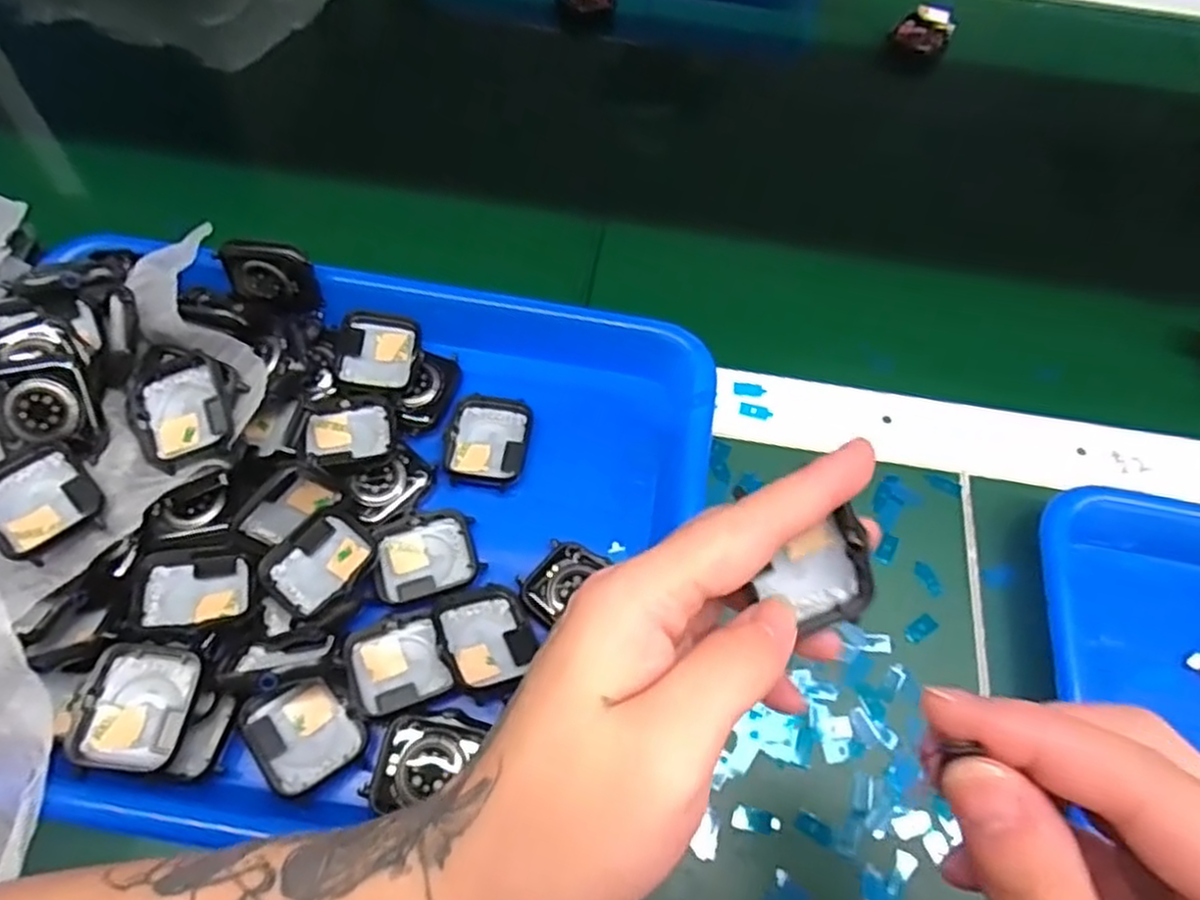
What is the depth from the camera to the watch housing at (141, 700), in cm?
27.1
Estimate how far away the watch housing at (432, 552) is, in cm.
32.1
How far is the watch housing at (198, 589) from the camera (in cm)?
29.5
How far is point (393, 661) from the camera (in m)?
0.296
